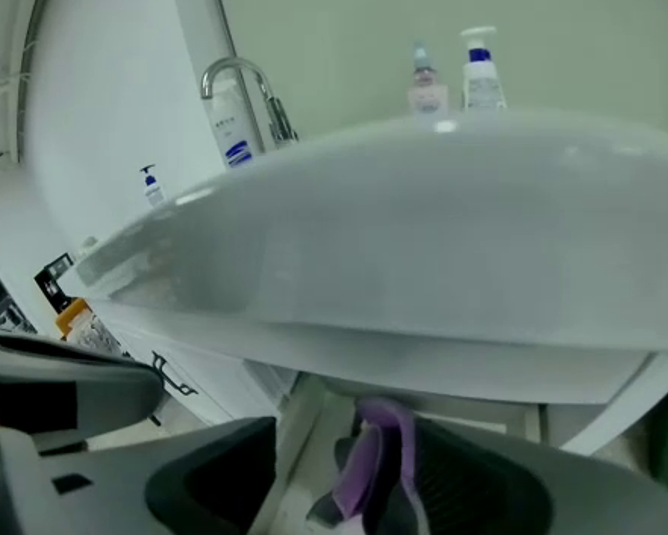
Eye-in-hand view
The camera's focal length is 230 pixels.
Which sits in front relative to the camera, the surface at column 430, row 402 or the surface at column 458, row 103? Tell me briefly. The surface at column 430, row 402, by the look of it.
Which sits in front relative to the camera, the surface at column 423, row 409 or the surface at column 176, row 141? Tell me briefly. The surface at column 423, row 409, by the look of it.
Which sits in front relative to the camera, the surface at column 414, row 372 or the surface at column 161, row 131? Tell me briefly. The surface at column 414, row 372, by the look of it.
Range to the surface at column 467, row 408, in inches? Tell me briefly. Close to 7.3in.
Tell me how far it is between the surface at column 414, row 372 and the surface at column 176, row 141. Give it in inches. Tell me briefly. About 35.6in apart.
